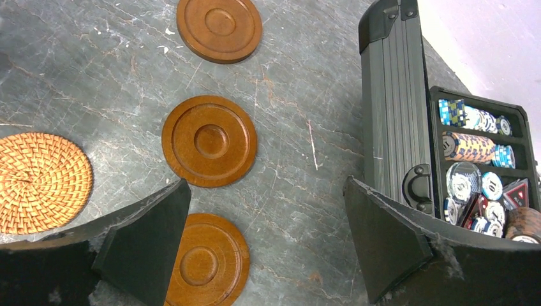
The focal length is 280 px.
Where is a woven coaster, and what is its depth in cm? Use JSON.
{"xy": [46, 170], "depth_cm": 26.7}
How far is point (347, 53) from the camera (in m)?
0.421
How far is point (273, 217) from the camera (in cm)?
33.6
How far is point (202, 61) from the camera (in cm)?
34.4
